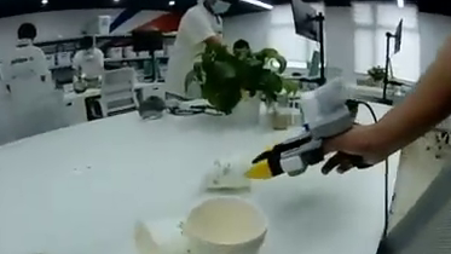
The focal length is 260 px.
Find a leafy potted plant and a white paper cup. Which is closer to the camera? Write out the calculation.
Leafy potted plant: pixel (233, 79), depth: about 81.1 cm
White paper cup: pixel (225, 229), depth: about 21.2 cm
Comparison: 21.2 < 81.1
Closer to the camera: white paper cup
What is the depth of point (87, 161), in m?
0.636
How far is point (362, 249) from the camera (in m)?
0.289
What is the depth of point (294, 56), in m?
5.293
